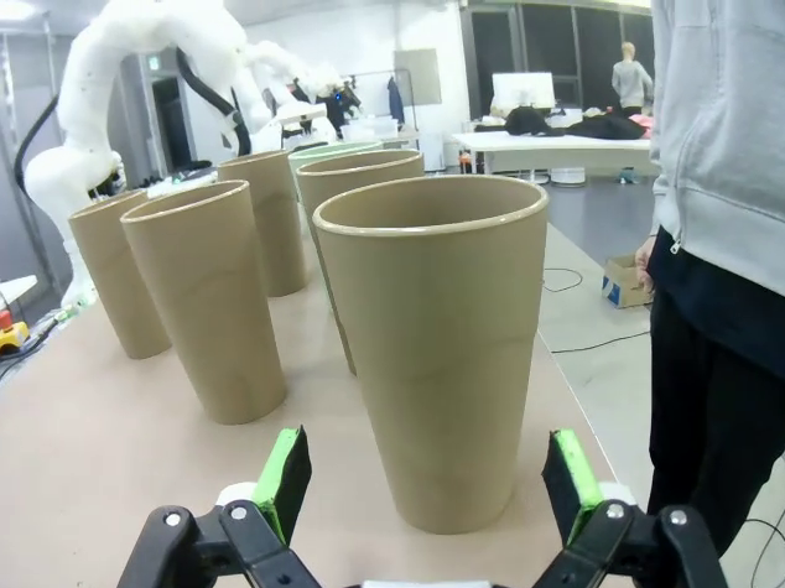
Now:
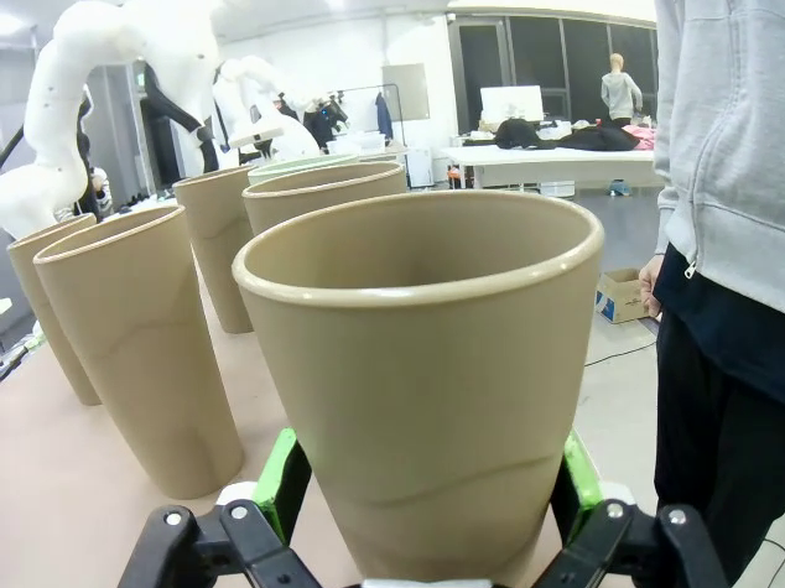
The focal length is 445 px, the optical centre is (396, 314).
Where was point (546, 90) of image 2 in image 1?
[558, 78]
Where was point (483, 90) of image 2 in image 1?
[495, 77]
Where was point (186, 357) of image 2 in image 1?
[249, 299]
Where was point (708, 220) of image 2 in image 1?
[690, 202]
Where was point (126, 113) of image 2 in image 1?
[138, 96]
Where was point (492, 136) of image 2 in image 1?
[503, 122]
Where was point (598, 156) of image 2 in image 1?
[605, 144]
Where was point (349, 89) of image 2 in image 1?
[361, 74]
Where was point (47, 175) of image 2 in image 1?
[80, 156]
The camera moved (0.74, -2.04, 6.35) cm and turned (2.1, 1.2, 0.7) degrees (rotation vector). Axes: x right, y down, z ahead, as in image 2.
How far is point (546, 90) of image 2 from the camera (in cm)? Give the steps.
Same point in image 1: (558, 78)
Lens distortion: too large to triangulate
Depth by eye: about 576.6 cm
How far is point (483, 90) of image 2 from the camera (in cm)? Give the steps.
Same point in image 1: (495, 77)
Lens distortion: too large to triangulate
Depth by eye: about 500.1 cm
